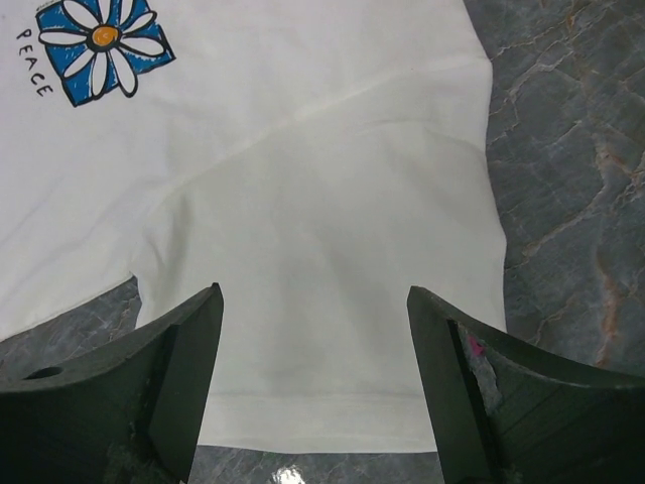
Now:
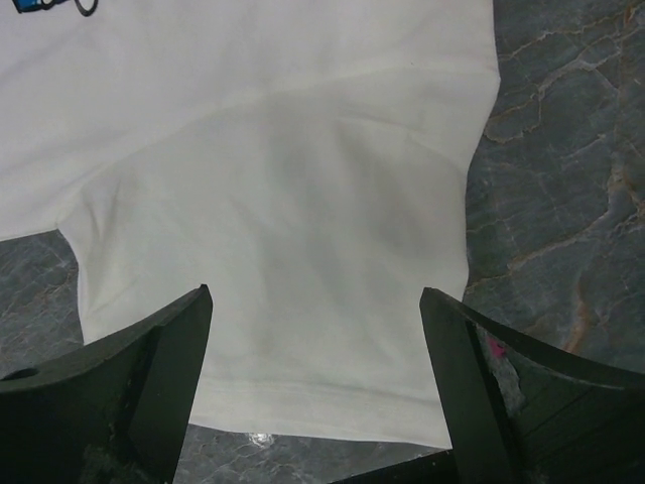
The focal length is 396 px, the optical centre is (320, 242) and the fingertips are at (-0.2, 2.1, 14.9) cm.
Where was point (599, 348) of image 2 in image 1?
[637, 318]
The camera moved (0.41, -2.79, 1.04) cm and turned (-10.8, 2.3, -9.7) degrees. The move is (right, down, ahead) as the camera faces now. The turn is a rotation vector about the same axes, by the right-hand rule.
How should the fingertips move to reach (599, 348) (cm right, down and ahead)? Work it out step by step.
Same point in image 1: (637, 318)
Lens distortion: small
With the camera's turn undone = (637, 318) rotated by (10.8, -2.3, 9.7) degrees = (593, 289)
Disparity in y = 289 - 348 = -59 px
Pixels from centre = 289 - 242 = 47 px
Depth = (focal length * move down - pixels from centre * move ahead) / disparity = (396 * (-2.79) - 47 * 1.04) / (-59) = (-1104.84 - 48.88) / (-59) = -1153.72 / (-59) = 19.6 cm
Right of the camera ~ 14.0 cm
Down from the camera ~ 5.3 cm
From the fingertips = (right, down, depth) - fingertips = (14.0, 5.3, 19.6) - (-0.2, 2.1, 14.9) = (14.2, 3.2, 4.7) cm
Between the fingers? no
